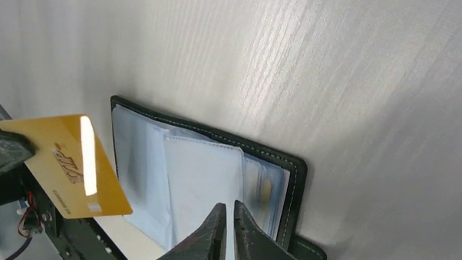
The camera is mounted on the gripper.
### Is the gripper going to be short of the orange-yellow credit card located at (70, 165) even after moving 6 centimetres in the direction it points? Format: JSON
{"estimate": false}

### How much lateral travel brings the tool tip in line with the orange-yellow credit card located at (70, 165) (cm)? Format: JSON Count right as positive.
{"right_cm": -10}

